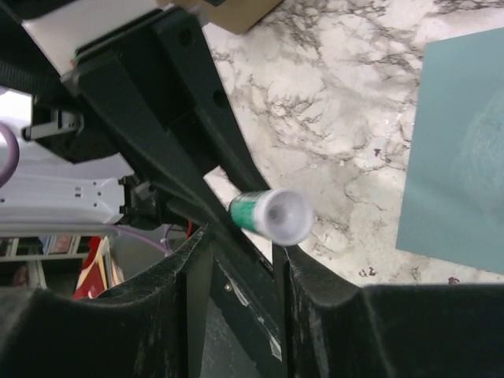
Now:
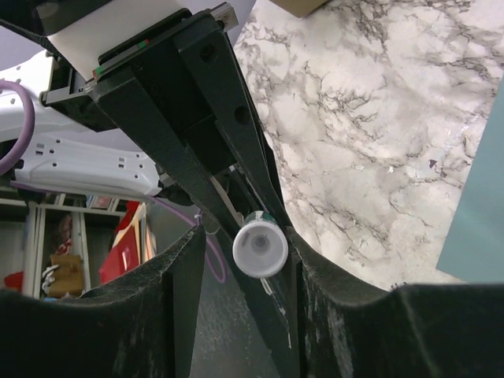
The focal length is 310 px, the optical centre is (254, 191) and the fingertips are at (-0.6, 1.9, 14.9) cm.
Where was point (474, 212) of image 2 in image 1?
[419, 190]
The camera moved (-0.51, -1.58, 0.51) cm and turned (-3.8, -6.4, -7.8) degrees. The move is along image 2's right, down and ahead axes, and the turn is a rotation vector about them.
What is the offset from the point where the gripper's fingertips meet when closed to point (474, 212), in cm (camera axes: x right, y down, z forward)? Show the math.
Same point in image 1: (419, 190)
Lens distortion: small
Corrected for the turn = (419, 190) rotated by (3.8, 6.4, 7.8) degrees = (466, 195)
Disparity in y = 195 - 212 = -17 px
Pixels from centre = 195 - 191 = 4 px
Depth = (focal length * move down - pixels from centre * move ahead) / disparity = (310 * (-1.58) - 4 * 0.51) / (-17) = (-489.8 - 2.04) / (-17) = -491.84 / (-17) = 28.9 cm
Right of the camera ≈ 20.8 cm
Down from the camera ≈ 2.0 cm
Offset = (right, down, depth) - fingertips = (20.8, 2.0, 28.9) - (-0.6, 1.9, 14.9) = (21.4, 0.1, 14.0) cm
Between the fingers? no
